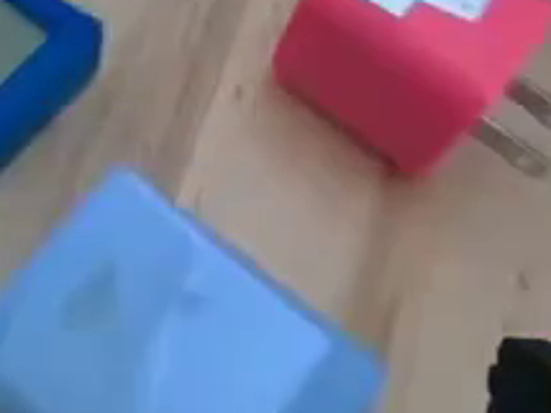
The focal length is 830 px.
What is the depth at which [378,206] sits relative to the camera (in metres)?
0.170

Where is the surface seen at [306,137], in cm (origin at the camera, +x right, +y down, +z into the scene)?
(0.5, -1.4, 17.1)

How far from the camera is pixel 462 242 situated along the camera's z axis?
17.2 centimetres

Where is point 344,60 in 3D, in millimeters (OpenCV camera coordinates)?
(12, -27, 156)

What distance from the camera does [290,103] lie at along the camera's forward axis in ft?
0.568

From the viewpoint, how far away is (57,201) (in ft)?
0.499

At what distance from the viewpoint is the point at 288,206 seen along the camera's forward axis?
16.4cm

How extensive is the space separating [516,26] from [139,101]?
0.230 ft

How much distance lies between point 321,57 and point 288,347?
60 millimetres

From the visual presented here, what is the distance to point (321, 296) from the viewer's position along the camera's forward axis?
159 mm

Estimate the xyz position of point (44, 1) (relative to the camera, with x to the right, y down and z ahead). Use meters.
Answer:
(-0.043, -0.038, 0.149)

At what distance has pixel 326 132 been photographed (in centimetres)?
17.3

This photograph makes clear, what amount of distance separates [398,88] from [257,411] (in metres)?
0.066

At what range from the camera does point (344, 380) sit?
126mm

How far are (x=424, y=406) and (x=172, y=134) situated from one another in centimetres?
7.0

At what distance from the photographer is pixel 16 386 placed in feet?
0.373

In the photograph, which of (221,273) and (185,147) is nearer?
(221,273)

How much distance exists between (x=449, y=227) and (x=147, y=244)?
0.071 meters
